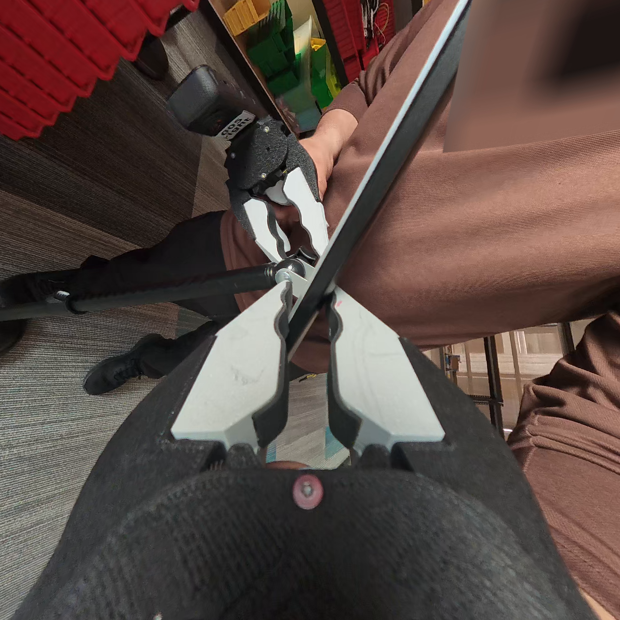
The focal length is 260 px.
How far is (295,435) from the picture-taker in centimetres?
212.9

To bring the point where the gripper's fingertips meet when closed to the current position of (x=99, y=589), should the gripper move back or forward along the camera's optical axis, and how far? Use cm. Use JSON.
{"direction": "back", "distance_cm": 11.3}

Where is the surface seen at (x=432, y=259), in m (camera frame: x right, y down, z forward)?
(0.120, -0.050, 0.255)

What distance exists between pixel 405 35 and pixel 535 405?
1.485ft

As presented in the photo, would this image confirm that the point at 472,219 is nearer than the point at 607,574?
No

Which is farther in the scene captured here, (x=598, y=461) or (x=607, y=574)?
(x=598, y=461)

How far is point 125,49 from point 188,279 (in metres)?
0.608

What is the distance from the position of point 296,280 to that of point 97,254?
1068mm

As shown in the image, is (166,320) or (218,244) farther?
(166,320)

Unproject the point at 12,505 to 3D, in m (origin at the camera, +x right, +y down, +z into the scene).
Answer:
(-0.830, 0.546, 0.725)

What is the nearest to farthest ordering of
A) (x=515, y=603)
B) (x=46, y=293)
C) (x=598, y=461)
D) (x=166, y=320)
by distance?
1. (x=515, y=603)
2. (x=598, y=461)
3. (x=46, y=293)
4. (x=166, y=320)

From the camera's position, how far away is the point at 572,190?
0.679ft

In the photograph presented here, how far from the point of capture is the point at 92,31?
514 millimetres

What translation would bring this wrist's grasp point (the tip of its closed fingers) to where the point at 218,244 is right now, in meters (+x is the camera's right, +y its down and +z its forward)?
(-0.168, -0.107, 0.329)

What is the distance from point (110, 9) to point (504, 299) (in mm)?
813

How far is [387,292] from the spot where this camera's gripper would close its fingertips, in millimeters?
157

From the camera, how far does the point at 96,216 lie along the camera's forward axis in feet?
3.148

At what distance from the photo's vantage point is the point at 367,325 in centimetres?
10.0

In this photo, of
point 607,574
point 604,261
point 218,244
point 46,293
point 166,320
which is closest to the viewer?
point 607,574

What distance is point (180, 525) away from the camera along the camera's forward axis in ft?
0.149

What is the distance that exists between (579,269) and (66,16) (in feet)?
2.969

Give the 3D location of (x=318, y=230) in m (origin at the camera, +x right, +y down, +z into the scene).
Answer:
(0.008, -0.078, 0.255)

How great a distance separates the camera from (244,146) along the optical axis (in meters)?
0.267

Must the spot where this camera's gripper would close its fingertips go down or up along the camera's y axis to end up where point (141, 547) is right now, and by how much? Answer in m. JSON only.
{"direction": "down", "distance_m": 0.054}

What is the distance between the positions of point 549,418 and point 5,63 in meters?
1.136

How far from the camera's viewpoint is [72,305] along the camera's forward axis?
15.43 inches

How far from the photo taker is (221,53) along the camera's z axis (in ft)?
5.360
